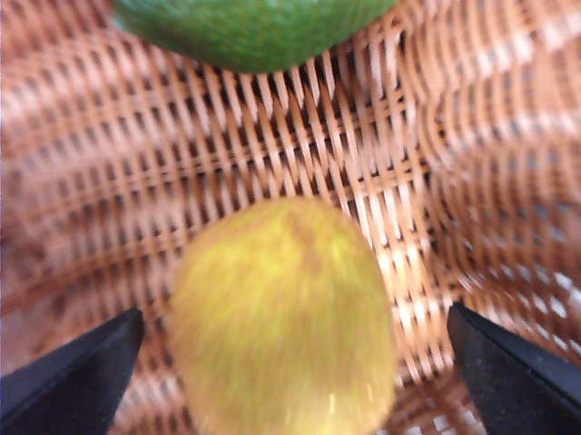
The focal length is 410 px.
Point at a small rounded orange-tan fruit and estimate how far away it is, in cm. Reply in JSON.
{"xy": [287, 318], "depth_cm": 9.0}
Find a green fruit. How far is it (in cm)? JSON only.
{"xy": [250, 27], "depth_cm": 9.1}
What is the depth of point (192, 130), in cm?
13.2
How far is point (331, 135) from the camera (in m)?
0.133
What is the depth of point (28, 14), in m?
0.126
